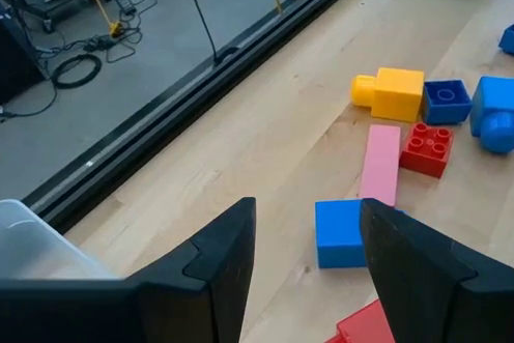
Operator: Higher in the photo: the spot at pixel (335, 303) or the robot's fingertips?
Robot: The robot's fingertips
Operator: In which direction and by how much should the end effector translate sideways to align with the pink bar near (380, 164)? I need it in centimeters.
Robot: Right by 7 cm
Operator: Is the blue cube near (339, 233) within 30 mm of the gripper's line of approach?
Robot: No
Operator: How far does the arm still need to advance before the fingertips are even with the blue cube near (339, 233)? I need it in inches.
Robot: 3 in
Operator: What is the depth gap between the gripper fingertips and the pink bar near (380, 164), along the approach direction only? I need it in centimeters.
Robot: 13 cm
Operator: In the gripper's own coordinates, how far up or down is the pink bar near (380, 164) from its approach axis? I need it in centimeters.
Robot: Down by 3 cm
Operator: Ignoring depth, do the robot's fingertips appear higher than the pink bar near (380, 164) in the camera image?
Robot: No
